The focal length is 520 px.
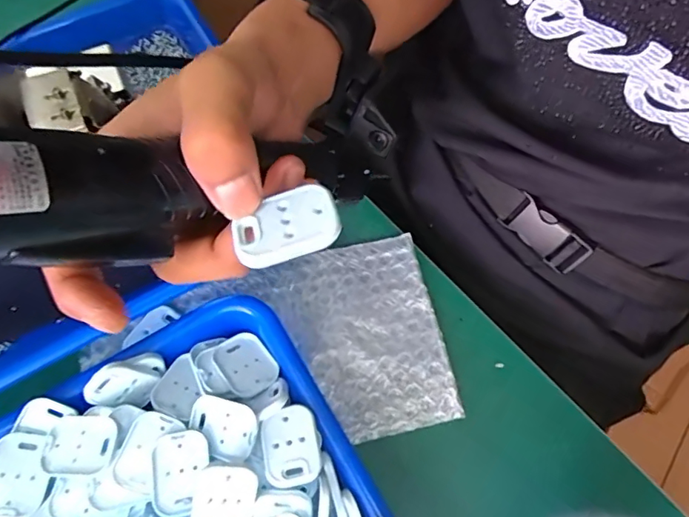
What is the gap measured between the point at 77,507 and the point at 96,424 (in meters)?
0.042

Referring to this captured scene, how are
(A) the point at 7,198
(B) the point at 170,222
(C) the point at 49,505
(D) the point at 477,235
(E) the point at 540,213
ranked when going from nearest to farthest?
1. (A) the point at 7,198
2. (B) the point at 170,222
3. (C) the point at 49,505
4. (E) the point at 540,213
5. (D) the point at 477,235

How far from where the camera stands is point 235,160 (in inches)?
7.11

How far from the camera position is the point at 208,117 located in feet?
0.587

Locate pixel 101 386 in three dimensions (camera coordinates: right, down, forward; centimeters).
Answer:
(-13.2, 6.9, 28.1)

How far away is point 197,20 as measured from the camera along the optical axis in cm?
39.7

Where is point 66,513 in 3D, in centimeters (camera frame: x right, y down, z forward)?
(-14.3, 13.1, 26.7)

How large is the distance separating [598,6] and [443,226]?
8.02 inches

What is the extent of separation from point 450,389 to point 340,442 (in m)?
0.075

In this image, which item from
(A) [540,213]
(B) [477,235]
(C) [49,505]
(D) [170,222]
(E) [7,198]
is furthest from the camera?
(B) [477,235]

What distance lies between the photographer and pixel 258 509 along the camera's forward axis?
261mm

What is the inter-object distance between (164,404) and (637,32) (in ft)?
0.935

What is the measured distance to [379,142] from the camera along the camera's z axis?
290 mm

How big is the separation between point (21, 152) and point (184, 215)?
0.186ft

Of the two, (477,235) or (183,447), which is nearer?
(183,447)

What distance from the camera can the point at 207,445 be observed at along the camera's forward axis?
27.5 cm

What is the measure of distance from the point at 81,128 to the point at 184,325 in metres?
0.120

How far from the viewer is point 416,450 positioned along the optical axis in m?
0.312

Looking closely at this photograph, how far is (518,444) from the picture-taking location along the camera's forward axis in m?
0.308

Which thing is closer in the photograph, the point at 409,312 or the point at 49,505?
the point at 49,505

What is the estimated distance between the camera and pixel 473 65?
0.348 metres

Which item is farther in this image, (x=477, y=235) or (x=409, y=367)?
(x=477, y=235)

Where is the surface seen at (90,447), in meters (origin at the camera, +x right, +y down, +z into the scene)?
(-0.133, 0.099, 0.271)
